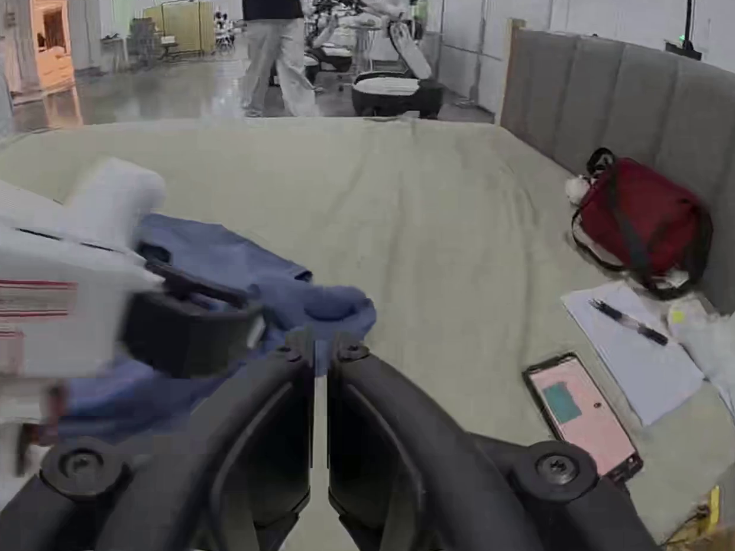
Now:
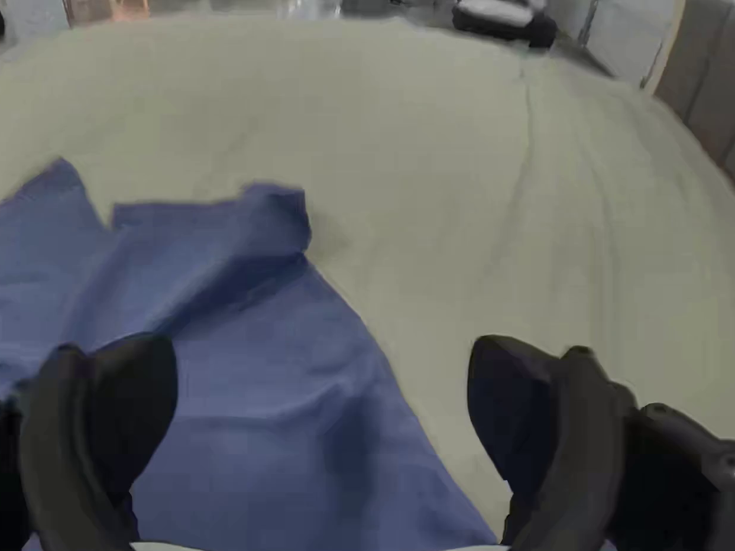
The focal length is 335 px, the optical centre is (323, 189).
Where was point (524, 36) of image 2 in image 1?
[414, 106]
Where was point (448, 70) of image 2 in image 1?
[313, 141]
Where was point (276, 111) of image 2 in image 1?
[202, 177]
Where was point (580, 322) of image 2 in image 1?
[368, 244]
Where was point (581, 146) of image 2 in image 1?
[398, 168]
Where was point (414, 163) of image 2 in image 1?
[278, 191]
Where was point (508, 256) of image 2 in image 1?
[324, 222]
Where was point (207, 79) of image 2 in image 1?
[158, 164]
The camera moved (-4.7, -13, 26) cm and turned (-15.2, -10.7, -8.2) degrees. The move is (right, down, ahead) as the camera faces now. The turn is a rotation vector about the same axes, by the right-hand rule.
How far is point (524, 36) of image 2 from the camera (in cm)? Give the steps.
Same point in image 1: (414, 106)
Lens distortion: too large to triangulate
Depth by eye ≈ 171.2 cm
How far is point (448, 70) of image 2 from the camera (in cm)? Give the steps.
Same point in image 1: (313, 141)
Lens distortion: too large to triangulate
Depth by eye ≈ 50.7 cm
